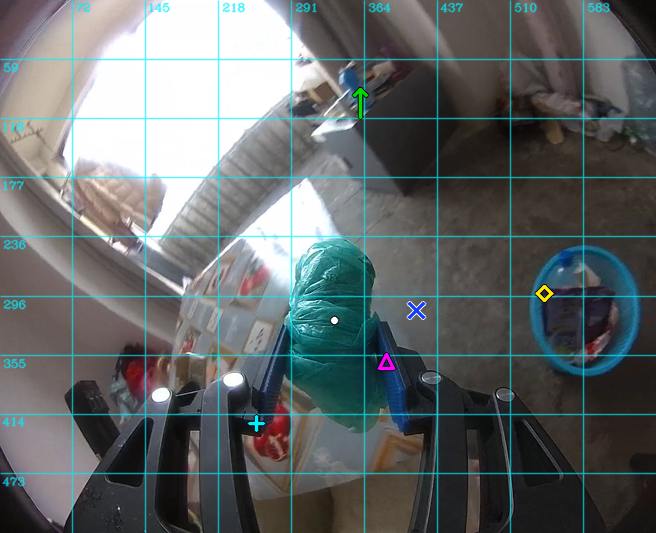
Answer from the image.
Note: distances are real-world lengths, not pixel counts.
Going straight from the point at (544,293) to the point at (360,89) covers 87.0 cm.
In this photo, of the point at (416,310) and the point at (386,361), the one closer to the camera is the point at (386,361).
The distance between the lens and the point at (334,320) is 10.9 cm.
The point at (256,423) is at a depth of 6.3 cm.
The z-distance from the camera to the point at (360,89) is 75.2 cm.
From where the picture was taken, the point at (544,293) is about 34.3 cm away.
